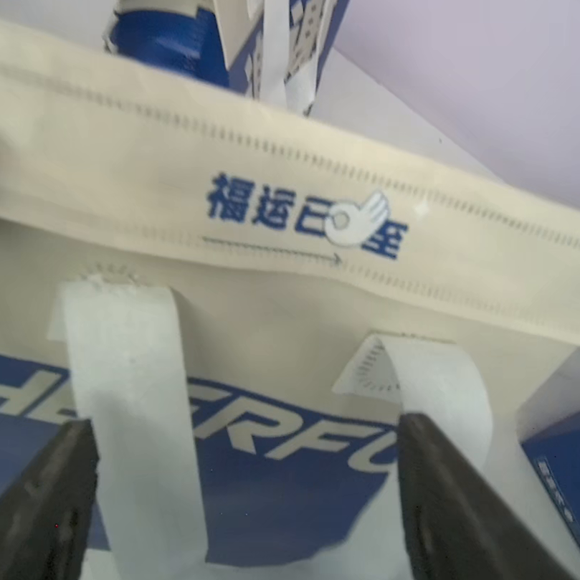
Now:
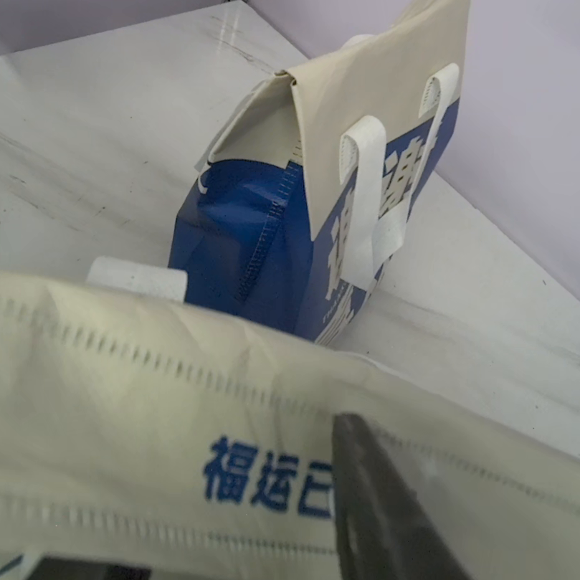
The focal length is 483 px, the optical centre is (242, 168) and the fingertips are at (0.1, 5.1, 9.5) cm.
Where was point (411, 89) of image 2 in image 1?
out of view
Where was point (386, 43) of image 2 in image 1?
out of view
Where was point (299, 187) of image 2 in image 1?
[211, 31]
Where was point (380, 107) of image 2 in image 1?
out of view
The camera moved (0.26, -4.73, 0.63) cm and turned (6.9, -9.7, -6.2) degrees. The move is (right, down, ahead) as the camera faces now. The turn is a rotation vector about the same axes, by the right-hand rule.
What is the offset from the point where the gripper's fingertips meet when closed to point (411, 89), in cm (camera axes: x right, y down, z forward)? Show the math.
In image 1: out of view, so can't triangulate
Depth: about 28.3 cm
Right of the camera: about 9.9 cm
Down from the camera: about -4.3 cm
Offset = (right, down, depth) - fingertips = (9.9, -4.3, 28.3) - (0.1, 5.1, 9.5) = (9.8, -9.4, 18.8) cm
Would the fingertips close on that exact spot? no
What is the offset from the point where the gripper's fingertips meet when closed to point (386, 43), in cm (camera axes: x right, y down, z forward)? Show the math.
In image 1: out of view, so can't triangulate
Depth: about 23.8 cm
Right of the camera: about 7.1 cm
Down from the camera: about -5.7 cm
Offset = (right, down, depth) - fingertips = (7.1, -5.7, 23.8) - (0.1, 5.1, 9.5) = (7.0, -10.8, 14.3) cm
Would the fingertips close on that exact spot? no
